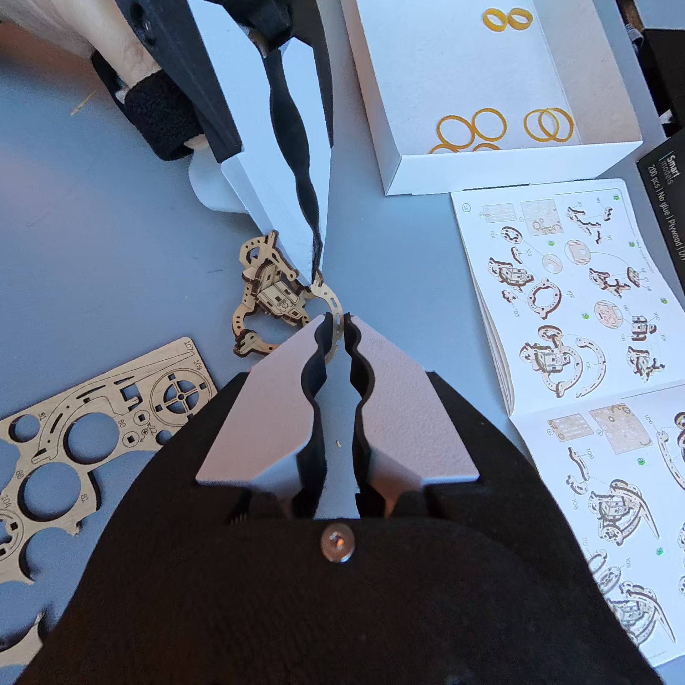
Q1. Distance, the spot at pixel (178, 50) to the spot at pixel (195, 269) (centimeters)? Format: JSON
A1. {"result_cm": 10.0}

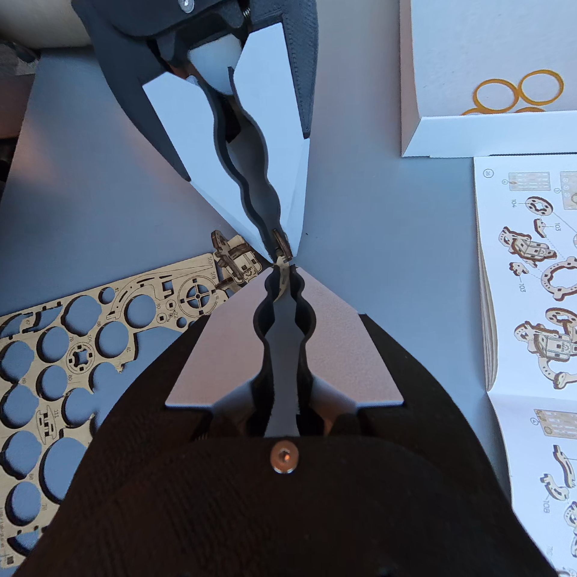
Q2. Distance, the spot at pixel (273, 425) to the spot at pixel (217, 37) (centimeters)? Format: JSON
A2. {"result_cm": 20.7}

